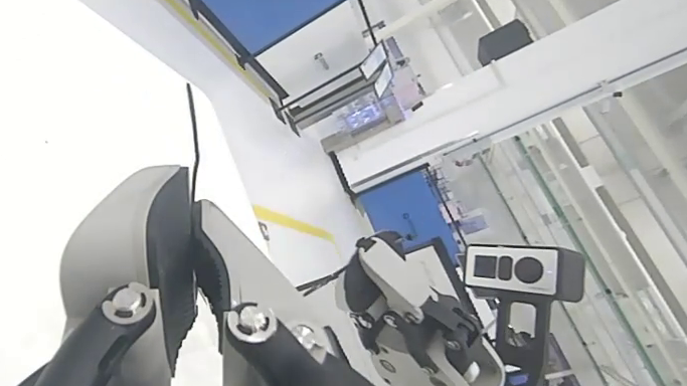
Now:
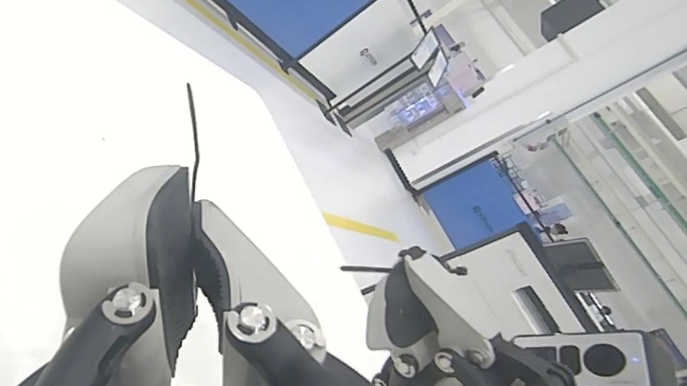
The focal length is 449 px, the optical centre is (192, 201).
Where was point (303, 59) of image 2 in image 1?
[260, 56]
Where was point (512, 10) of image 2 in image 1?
[456, 31]
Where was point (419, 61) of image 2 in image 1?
[368, 72]
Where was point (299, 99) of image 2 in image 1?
[252, 95]
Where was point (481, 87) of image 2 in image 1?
[420, 102]
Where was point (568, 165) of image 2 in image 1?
[489, 181]
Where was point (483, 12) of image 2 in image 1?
[430, 30]
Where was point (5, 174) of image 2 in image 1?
out of view
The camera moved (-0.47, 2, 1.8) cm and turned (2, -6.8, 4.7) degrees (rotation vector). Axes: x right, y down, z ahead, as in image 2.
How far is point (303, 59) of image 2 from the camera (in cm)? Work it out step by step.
Same point in image 1: (260, 56)
Lens distortion: small
With the camera's turn undone = (260, 56) rotated by (-2, 6.8, -4.7) degrees = (303, 63)
Shift in y = 63 − 59 = 4 px, too small to triangulate
Depth ≈ 335.2 cm
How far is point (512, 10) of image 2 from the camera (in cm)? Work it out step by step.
Same point in image 1: (456, 31)
Lens distortion: small
With the camera's turn undone = (456, 31) rotated by (-2, 6.8, -4.7) degrees = (513, 11)
Shift in x = 513 − 512 = 1 px, too small to triangulate
Depth ≈ 418.5 cm
